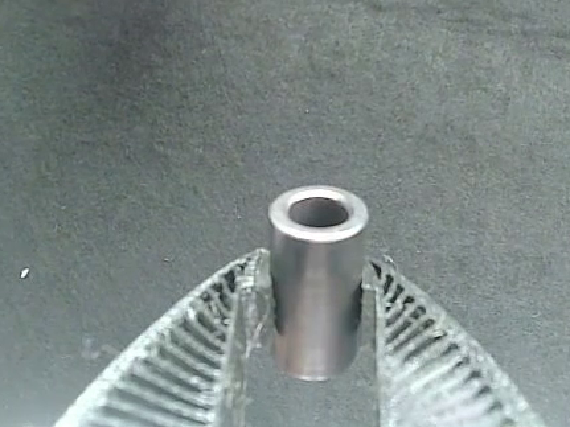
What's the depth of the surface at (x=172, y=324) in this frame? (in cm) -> It's roughly 10.7 cm from the lens.
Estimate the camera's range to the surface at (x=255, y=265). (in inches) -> It's roughly 5.1 in from the lens.
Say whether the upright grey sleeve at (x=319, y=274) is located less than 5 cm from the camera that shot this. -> no
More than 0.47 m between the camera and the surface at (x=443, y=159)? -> no
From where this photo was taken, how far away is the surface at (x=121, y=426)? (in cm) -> It's about 8.7 cm away.
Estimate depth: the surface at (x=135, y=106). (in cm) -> That's 25.6 cm.
